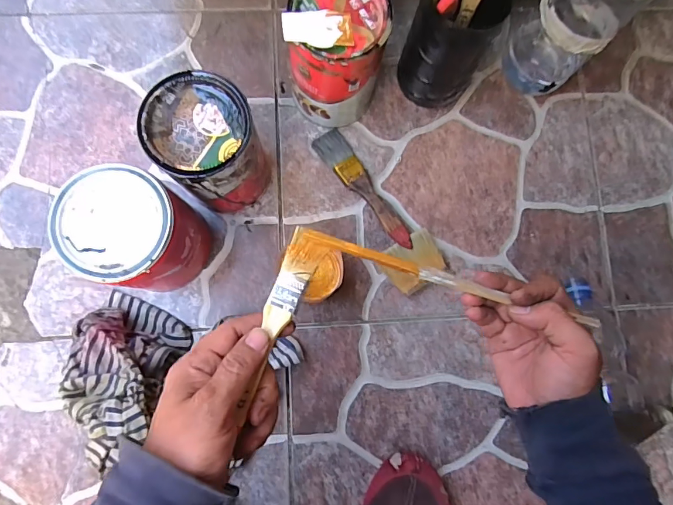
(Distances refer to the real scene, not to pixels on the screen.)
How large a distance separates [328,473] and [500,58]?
1.811ft

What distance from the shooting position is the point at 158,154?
0.38 m

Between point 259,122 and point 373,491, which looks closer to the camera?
point 373,491

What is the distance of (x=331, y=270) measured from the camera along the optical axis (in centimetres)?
47.1

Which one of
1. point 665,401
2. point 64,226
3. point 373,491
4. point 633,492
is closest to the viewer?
point 633,492

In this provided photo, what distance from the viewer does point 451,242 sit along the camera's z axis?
0.52 m

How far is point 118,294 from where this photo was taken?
0.48m

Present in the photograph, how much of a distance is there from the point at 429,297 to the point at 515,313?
0.20m

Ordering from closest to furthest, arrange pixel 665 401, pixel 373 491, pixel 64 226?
1. pixel 64 226
2. pixel 373 491
3. pixel 665 401

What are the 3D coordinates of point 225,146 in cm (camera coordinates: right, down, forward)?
(-10.1, -9.7, 38.5)

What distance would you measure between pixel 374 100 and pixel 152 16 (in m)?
0.31

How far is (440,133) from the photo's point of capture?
0.54m

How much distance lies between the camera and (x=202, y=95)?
393 mm

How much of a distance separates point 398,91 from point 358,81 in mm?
121

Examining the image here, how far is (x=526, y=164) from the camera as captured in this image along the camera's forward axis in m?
0.54

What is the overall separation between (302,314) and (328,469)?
17.2 centimetres

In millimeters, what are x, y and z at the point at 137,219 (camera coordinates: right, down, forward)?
(-177, -29, 376)

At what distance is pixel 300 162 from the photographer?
20.49 inches

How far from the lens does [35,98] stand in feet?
1.72

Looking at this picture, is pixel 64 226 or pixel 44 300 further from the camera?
pixel 44 300

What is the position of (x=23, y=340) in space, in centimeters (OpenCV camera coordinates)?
(-35.5, 9.9, 47.9)

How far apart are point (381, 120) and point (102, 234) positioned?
341 mm
